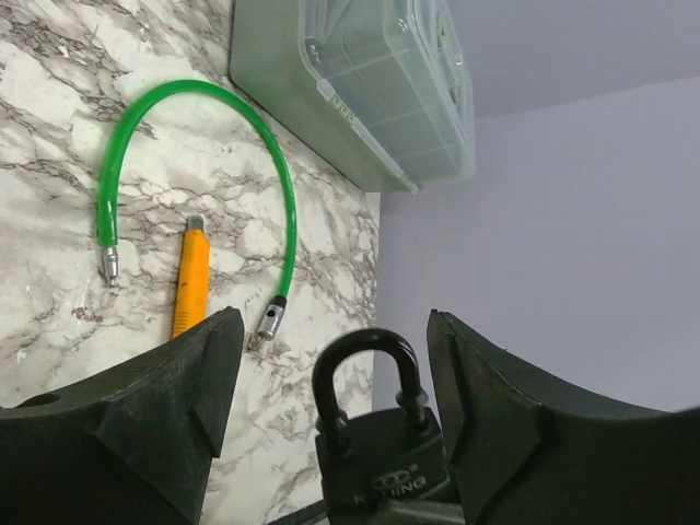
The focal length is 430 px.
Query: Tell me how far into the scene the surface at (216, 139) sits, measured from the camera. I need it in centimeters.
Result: 46.5
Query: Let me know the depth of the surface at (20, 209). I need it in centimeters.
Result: 28.6
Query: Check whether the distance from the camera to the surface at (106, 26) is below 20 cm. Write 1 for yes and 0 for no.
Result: 0
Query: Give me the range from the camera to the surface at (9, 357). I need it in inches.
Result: 10.9
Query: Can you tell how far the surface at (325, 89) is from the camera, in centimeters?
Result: 46.3
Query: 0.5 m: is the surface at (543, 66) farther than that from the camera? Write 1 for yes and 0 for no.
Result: 1
